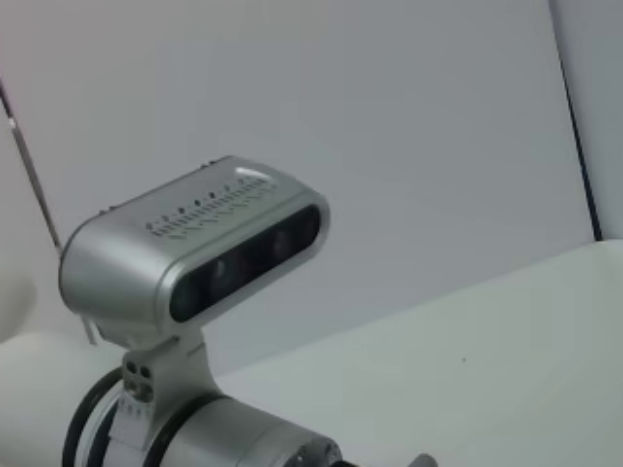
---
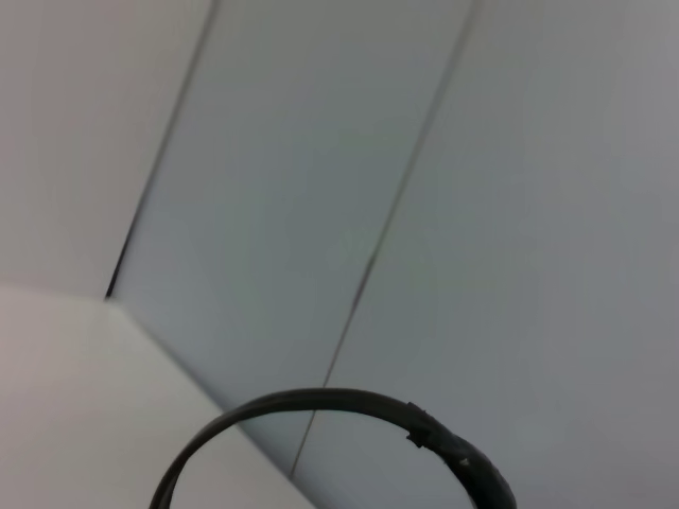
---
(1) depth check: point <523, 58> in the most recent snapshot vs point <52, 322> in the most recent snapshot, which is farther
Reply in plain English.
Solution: Point <52, 322> in the most recent snapshot is the more distant one.
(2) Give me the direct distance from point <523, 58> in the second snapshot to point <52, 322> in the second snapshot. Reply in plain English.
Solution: Best guess: 53.9 cm.
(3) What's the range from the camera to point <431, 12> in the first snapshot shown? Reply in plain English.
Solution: About 87.2 cm from the camera.
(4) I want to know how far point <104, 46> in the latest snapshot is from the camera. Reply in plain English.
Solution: Depth: 71.5 cm.
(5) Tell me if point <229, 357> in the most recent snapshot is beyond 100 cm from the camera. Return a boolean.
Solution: False
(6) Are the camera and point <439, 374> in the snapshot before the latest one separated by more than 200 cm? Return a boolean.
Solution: False
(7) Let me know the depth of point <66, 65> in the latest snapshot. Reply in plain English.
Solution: Roughly 69.9 cm.
